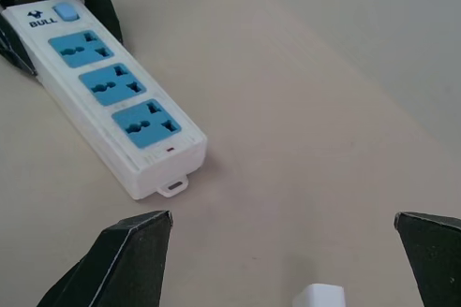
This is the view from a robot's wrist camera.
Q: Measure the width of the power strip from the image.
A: roughly 0.059 m
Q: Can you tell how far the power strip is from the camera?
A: roughly 0.227 m
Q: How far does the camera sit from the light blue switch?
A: roughly 0.267 m
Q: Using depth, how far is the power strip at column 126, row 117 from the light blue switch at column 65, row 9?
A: roughly 0.113 m
